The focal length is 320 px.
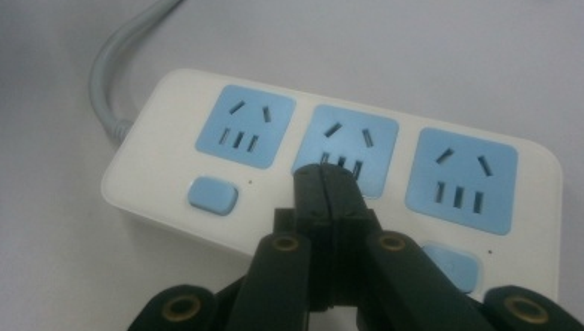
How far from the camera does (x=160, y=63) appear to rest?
19.2 centimetres

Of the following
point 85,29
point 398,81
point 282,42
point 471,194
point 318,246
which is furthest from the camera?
point 85,29

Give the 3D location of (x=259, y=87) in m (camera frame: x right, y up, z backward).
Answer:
(-0.014, 0.034, -0.139)

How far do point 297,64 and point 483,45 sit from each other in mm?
98

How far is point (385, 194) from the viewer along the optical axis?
113 millimetres

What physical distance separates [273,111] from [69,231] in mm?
115

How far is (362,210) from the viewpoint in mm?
78

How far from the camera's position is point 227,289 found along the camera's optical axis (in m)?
0.068

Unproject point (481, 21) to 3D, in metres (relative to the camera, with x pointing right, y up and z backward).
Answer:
(0.103, 0.078, -0.175)

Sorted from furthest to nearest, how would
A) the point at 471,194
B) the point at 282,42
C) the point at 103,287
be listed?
the point at 282,42
the point at 103,287
the point at 471,194

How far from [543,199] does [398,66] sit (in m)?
0.094

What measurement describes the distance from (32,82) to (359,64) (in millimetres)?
198

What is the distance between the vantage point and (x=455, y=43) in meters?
0.171

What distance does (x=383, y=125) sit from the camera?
124mm

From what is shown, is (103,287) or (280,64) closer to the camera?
(103,287)

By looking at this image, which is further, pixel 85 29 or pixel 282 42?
pixel 85 29

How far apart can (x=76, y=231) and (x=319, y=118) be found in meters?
0.127

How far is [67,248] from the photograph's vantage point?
15.1 centimetres

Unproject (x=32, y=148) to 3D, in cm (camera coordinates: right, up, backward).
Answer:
(-14.4, 1.0, -17.7)

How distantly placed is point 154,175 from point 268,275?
8.5 cm

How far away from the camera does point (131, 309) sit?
0.136m

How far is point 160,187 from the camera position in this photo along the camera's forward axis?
0.126 meters

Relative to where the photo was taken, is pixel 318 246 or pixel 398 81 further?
pixel 398 81
